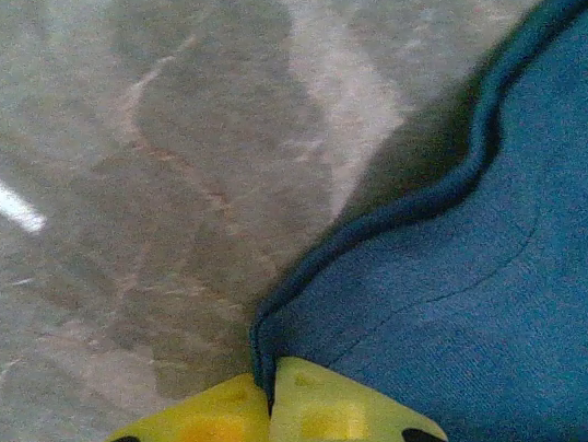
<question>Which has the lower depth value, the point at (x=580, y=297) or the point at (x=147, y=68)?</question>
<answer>The point at (x=147, y=68)</answer>
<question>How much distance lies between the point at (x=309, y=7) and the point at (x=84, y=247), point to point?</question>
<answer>0.057 m</answer>
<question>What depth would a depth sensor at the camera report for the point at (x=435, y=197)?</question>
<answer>0.084 m</answer>
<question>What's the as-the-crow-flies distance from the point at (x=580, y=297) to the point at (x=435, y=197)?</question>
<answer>0.045 m</answer>
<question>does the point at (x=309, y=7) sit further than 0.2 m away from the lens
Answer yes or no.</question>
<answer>No</answer>
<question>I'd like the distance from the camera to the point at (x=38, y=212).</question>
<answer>0.072 m</answer>
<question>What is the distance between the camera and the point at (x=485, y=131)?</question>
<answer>0.082 m</answer>
